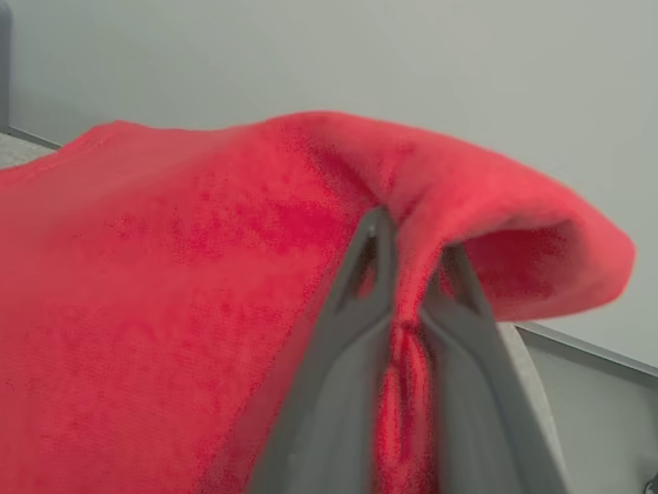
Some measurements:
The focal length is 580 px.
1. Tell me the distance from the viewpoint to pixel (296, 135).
15.3 centimeters
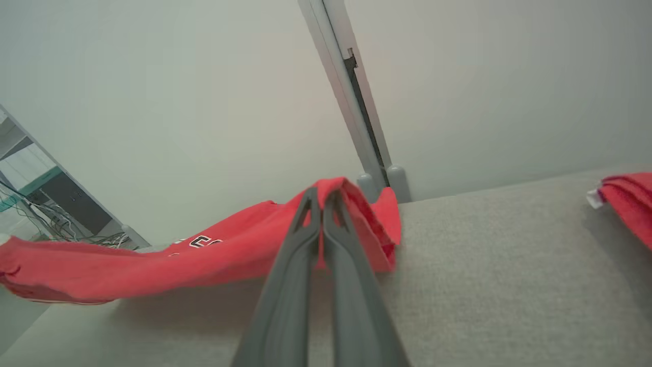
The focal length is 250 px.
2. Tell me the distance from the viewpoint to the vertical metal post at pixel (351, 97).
50.3 centimeters
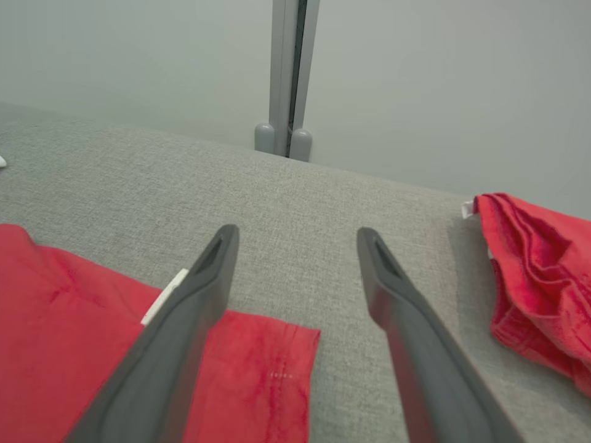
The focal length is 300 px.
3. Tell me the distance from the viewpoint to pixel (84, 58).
56.2 centimeters
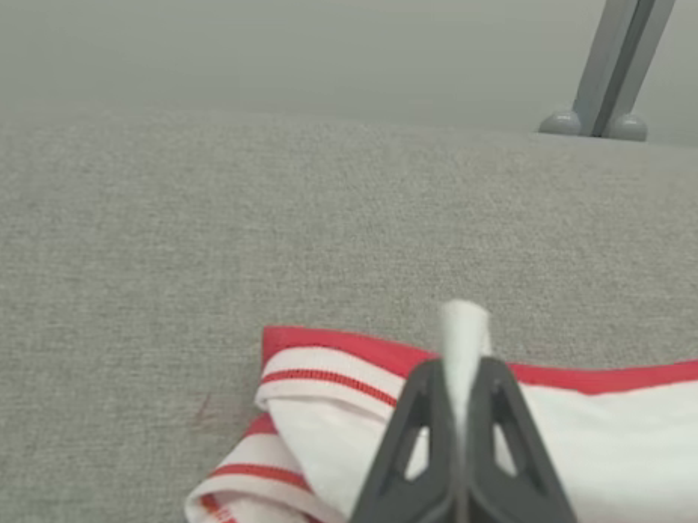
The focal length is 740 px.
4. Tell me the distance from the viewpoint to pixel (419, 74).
65.9 centimeters
